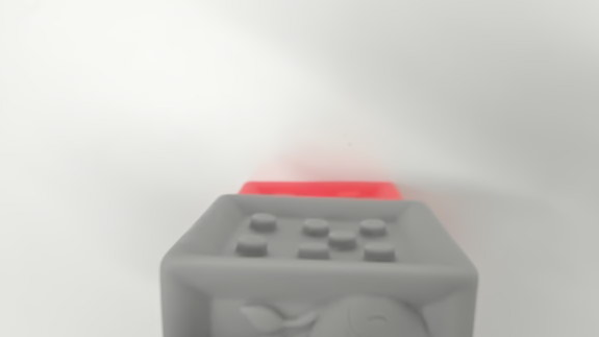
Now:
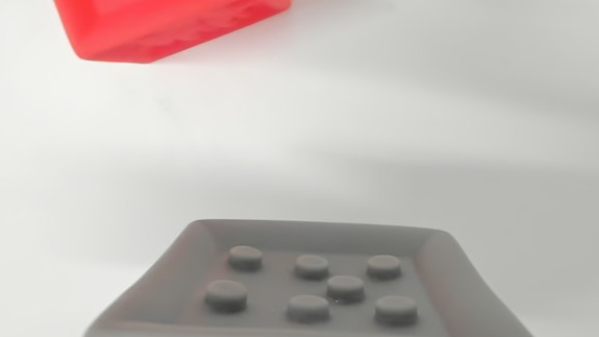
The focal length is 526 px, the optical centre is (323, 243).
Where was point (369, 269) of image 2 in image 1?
moved
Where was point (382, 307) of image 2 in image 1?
moved
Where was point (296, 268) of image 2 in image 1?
moved
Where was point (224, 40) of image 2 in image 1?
hidden
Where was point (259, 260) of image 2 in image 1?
moved
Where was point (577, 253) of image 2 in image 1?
out of view
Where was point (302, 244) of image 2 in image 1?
moved
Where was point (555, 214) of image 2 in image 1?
out of view
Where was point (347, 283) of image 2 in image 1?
moved
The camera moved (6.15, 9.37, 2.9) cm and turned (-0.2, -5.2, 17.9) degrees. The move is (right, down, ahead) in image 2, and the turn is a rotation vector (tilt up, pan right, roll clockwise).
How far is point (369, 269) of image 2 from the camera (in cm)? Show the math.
In image 1: it moved, so can't triangulate
Depth ≈ 9.6 cm
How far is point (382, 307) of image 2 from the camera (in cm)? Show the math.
In image 1: it moved, so can't triangulate
Depth ≈ 7.8 cm
